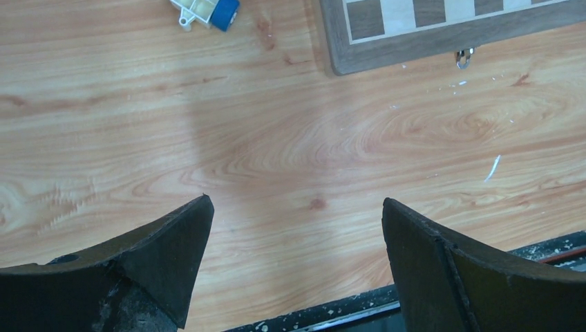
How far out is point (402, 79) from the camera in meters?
0.30

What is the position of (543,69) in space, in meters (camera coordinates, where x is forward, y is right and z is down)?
(0.327, 0.272, -0.110)

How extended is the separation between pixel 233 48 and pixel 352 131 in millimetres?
135

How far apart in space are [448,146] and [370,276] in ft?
0.55

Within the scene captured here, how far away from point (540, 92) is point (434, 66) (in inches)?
5.44

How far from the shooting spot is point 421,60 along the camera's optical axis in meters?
0.30

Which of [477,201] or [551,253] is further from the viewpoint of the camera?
[551,253]

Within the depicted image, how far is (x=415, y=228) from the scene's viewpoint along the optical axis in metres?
0.11

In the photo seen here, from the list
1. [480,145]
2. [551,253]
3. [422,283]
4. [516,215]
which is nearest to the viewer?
[422,283]

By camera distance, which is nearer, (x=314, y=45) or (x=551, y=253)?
(x=314, y=45)

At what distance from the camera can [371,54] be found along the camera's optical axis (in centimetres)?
26.2

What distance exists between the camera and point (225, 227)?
0.29 metres

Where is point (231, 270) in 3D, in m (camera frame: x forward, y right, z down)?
(0.301, -0.067, 0.102)

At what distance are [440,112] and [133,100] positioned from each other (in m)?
0.30

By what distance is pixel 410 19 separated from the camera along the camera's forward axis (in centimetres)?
26.3

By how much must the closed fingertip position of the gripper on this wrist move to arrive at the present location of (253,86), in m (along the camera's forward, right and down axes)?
(0.122, -0.039, -0.093)

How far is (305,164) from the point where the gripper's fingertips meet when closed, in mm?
148

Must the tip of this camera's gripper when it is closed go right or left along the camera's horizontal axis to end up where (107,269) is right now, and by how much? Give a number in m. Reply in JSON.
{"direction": "left", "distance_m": 0.042}

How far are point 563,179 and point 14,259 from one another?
23.13 inches

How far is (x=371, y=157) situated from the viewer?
0.31m

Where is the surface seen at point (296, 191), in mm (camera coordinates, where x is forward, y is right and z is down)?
(299, -2, 23)

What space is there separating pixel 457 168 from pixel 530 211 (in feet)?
0.41

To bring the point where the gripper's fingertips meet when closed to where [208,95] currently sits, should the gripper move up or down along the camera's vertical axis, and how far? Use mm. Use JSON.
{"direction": "up", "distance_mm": 83}

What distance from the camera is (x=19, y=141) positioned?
0.24 metres

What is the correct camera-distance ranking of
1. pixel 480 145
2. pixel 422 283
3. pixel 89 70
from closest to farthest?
1. pixel 422 283
2. pixel 89 70
3. pixel 480 145

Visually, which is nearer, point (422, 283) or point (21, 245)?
point (422, 283)

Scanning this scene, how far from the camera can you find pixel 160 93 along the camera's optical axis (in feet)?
0.85
